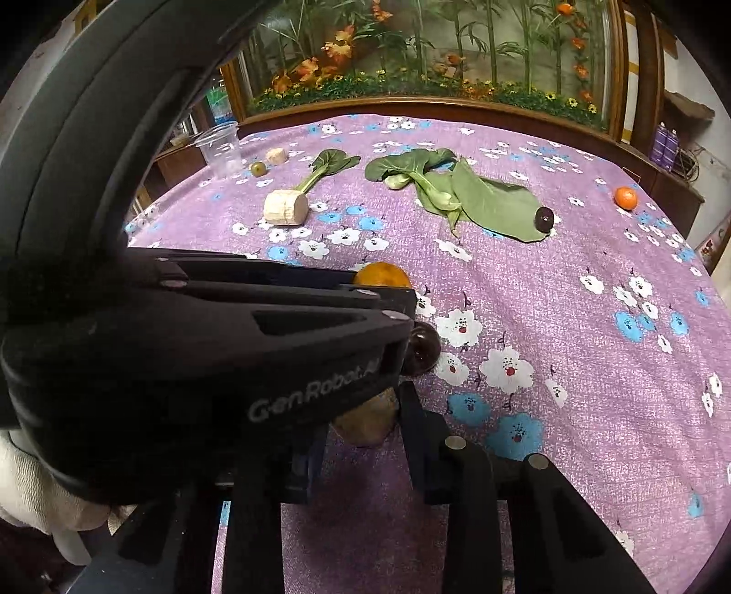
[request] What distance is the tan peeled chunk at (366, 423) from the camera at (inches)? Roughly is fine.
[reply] 4 in
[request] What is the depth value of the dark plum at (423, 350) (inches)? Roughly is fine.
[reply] 5 in
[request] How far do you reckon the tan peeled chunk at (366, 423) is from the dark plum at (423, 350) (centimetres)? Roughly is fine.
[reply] 4 cm
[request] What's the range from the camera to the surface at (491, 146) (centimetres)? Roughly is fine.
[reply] 35 cm
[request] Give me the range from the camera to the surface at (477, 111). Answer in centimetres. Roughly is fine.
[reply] 84 cm
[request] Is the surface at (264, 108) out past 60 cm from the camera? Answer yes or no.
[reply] yes
